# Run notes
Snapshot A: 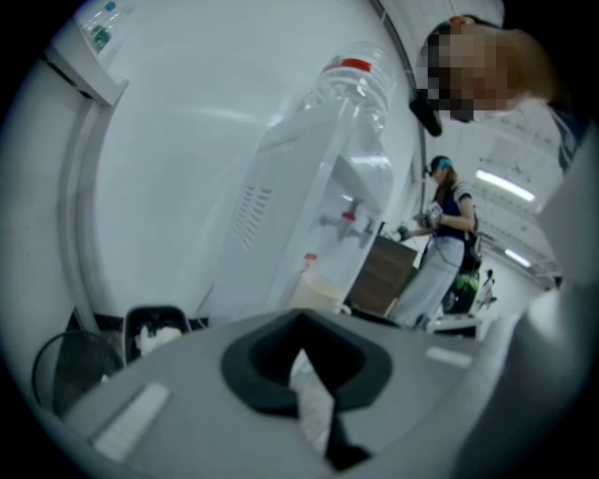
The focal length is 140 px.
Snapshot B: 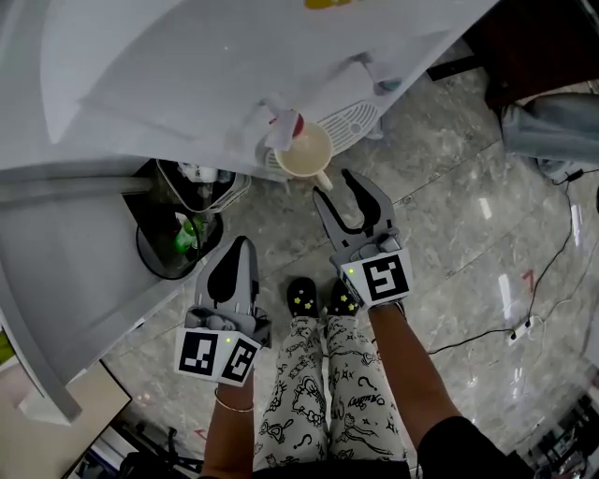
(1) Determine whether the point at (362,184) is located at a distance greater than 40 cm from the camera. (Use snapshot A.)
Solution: no
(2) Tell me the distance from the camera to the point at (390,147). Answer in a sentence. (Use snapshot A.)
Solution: From the lens, the point at (390,147) is about 94.6 cm away.
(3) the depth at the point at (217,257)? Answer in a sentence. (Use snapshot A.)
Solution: Measured from the camera, the point at (217,257) is 42.7 cm away.
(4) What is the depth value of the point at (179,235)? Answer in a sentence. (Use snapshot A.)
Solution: Seen from the camera, the point at (179,235) lies at a depth of 33.2 cm.
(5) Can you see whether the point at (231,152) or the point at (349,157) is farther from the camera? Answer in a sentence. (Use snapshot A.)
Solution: Between the point at (231,152) and the point at (349,157), the object deeper in the scene is the point at (231,152).
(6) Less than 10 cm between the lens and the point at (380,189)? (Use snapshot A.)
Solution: no
